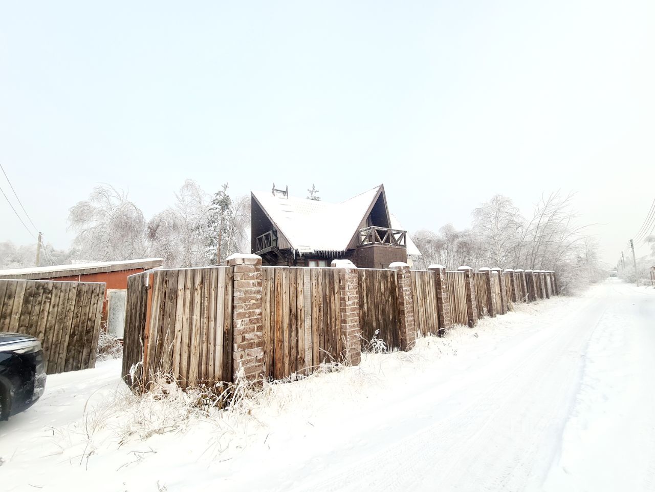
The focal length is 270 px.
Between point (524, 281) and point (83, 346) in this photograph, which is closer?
point (83, 346)

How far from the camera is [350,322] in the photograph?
16.5 ft

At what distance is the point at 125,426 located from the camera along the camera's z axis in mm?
3031

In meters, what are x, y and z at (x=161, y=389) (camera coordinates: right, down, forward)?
(-2.23, 1.94, 3.58)

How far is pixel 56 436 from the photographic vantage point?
3.16m

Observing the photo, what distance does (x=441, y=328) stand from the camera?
7.77 meters

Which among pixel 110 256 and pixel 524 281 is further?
pixel 110 256

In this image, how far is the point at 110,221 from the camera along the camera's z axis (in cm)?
1861

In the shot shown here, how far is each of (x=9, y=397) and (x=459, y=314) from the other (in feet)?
32.9

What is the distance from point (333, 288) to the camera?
5152 millimetres

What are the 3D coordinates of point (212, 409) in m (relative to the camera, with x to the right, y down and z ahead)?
(-1.45, 2.05, 3.34)

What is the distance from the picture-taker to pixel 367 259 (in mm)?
15219

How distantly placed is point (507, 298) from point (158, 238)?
23.0 m

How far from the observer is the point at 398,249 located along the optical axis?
16031 mm

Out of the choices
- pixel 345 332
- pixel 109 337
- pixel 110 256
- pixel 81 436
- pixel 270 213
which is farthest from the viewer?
pixel 110 256

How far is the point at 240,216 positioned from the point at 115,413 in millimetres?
22685

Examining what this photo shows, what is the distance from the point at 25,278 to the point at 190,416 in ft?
27.3

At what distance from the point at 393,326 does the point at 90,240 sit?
2221 centimetres

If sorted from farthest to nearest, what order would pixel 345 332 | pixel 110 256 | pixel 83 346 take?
pixel 110 256, pixel 83 346, pixel 345 332

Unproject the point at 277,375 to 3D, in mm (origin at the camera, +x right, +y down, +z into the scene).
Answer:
(-798, 2055, 4203)

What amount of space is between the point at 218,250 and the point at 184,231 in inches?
120

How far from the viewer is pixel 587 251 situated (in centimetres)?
3148

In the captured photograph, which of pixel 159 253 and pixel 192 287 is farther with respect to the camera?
pixel 159 253
